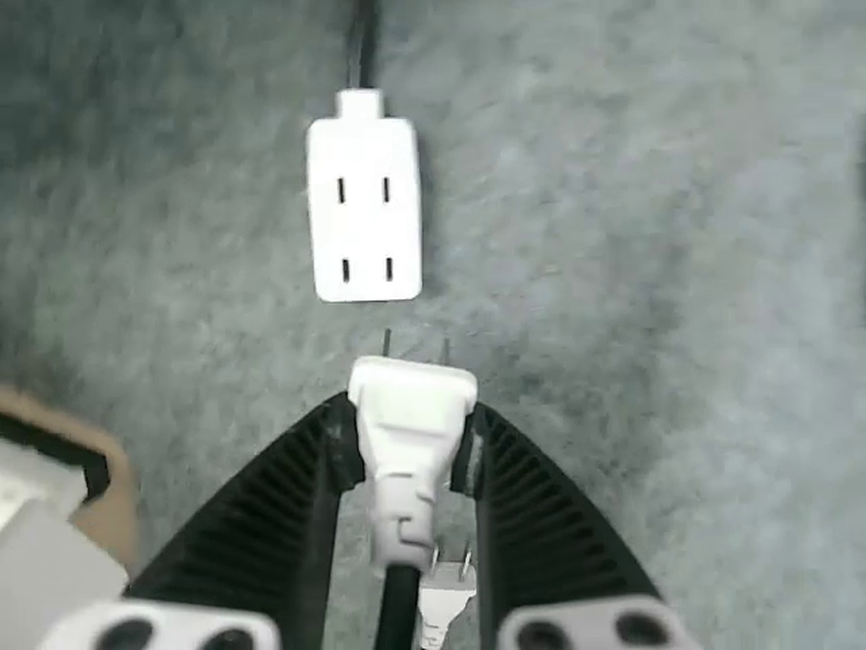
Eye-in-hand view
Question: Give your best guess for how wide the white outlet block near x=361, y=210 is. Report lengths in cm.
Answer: Just about 3.1 cm.

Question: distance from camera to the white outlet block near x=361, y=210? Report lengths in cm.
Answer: It's roughly 17.4 cm from the lens.

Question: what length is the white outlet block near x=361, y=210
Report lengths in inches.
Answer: Probably 2.3 in.

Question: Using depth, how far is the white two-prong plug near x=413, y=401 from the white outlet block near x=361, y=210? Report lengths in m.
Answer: About 0.073 m, straight-line.

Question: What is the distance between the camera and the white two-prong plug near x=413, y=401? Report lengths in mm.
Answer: 120 mm or so.

